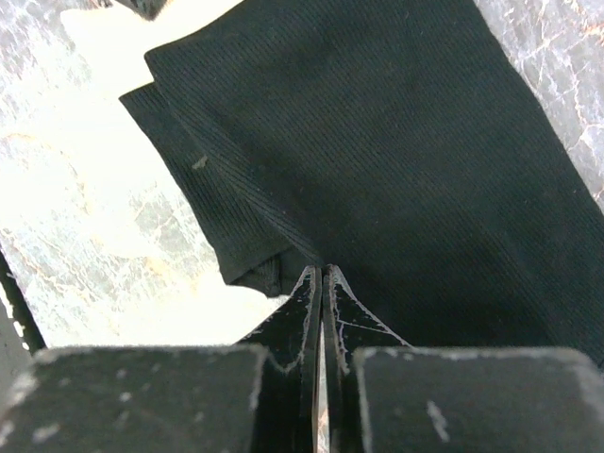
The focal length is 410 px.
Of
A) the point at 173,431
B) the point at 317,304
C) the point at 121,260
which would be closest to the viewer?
the point at 173,431

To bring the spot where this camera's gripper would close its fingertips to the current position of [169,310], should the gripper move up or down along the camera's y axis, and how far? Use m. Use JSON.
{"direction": "down", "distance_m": 0.021}

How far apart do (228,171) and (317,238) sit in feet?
0.144

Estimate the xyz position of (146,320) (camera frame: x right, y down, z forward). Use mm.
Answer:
(-71, 43, 191)

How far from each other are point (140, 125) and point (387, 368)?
6.63 inches

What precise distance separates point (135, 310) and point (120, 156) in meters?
0.070

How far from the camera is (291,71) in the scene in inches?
6.33

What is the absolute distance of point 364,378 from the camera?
0.033 meters

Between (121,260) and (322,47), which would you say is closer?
(322,47)

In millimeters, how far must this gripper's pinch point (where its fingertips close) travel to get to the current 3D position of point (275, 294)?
41

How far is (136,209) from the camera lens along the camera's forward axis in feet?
0.607

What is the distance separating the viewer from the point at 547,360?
0.032 metres

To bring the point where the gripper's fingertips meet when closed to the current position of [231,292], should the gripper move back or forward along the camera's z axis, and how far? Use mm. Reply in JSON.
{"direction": "forward", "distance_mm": 38}

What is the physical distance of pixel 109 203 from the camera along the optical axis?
18.5 cm

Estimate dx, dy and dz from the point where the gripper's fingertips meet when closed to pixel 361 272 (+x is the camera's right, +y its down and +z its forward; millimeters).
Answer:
(17, 2, 18)

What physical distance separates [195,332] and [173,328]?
11 millimetres

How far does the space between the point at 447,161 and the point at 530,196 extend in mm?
38

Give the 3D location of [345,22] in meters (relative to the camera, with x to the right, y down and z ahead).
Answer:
(0.018, -0.080, 0.160)

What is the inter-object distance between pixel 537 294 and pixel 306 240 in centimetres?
9.7

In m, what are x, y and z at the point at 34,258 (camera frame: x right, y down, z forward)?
(-0.120, 0.014, 0.190)

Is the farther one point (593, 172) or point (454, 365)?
point (593, 172)

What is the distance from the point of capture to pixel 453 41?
0.163 m

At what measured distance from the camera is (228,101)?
161 mm

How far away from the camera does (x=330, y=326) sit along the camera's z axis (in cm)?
9.0

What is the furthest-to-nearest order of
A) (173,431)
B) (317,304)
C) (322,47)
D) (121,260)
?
1. (121,260)
2. (322,47)
3. (317,304)
4. (173,431)

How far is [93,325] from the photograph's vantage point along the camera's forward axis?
192 millimetres

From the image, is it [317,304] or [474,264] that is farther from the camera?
[474,264]
